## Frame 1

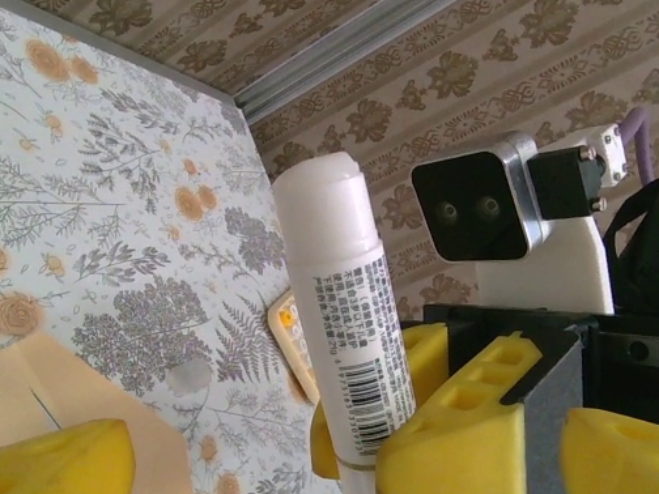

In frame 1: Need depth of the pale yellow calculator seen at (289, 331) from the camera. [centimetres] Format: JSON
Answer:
{"estimate_cm": 57.7}
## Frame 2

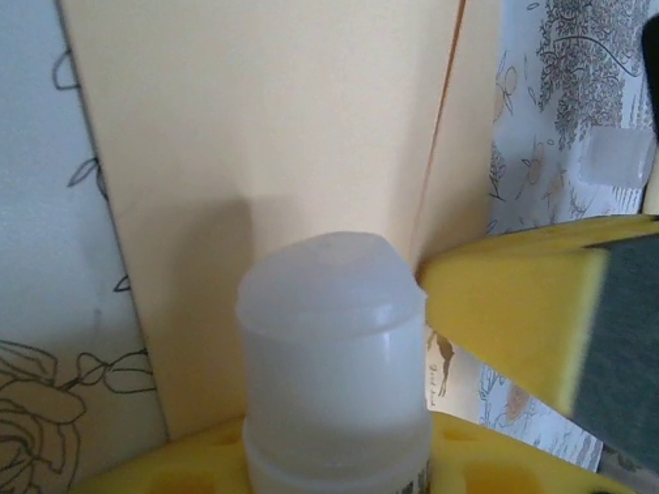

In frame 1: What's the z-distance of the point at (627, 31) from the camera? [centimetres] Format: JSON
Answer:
{"estimate_cm": 63.2}
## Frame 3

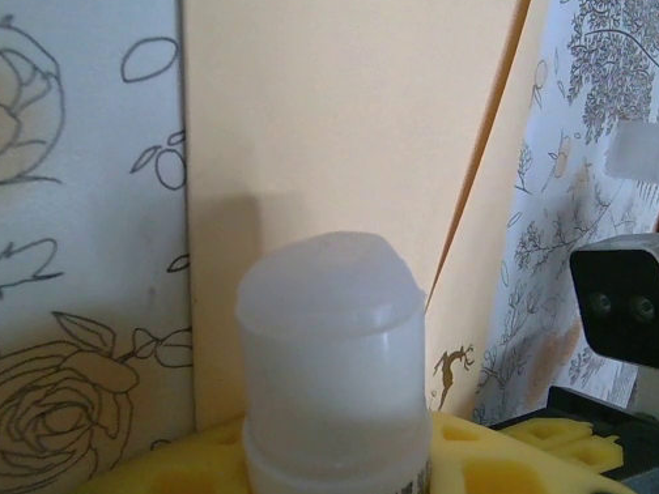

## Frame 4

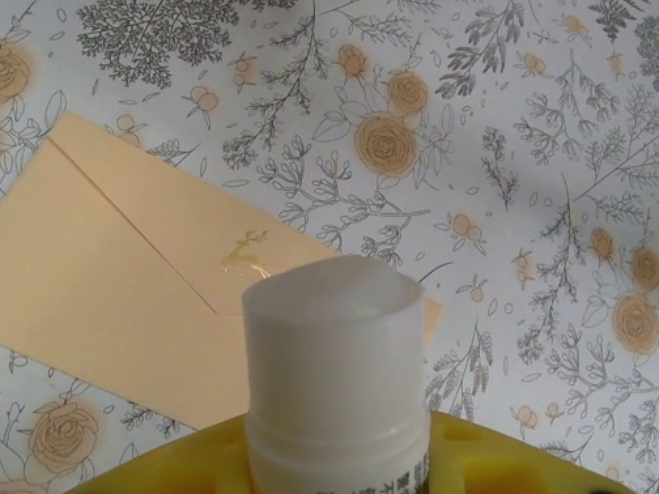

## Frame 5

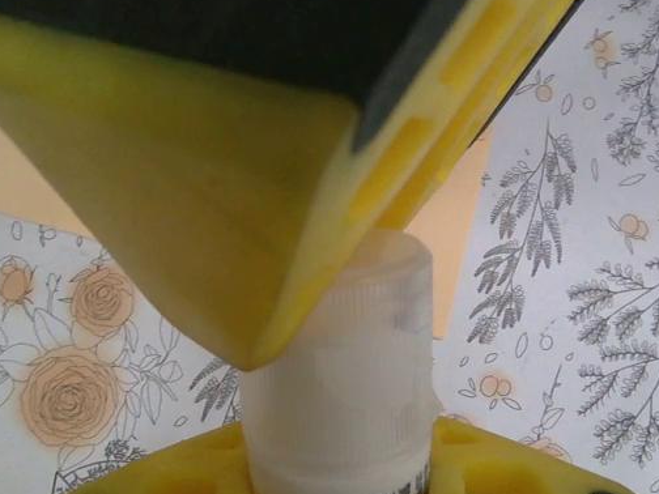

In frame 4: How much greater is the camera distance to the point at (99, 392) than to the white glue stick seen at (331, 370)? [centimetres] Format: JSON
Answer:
{"estimate_cm": 17.2}
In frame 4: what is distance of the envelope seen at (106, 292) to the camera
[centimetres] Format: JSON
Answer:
{"estimate_cm": 23.6}
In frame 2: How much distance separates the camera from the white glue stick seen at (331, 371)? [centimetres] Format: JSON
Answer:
{"estimate_cm": 5.3}
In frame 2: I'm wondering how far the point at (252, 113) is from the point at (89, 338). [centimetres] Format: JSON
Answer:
{"estimate_cm": 4.0}
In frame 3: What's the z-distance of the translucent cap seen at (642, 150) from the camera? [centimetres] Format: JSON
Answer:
{"estimate_cm": 22.0}
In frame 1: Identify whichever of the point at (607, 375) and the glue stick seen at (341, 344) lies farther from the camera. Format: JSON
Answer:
{"estimate": "point at (607, 375)"}
